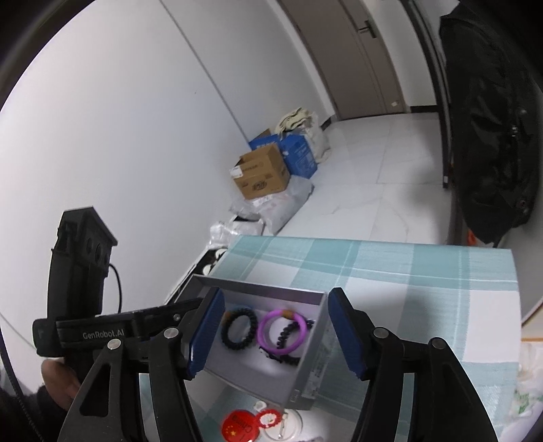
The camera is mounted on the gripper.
Prompt: Which of the point at <185, 188> and the point at <302, 136> is at the front, depth-wise?
Response: The point at <185, 188>

Prompt: does the point at <427, 136> sit closer to the lens than the point at <314, 79> does
Response: Yes

Prompt: what is distance of the point at <441, 196> to the camera
Response: 0.738 metres

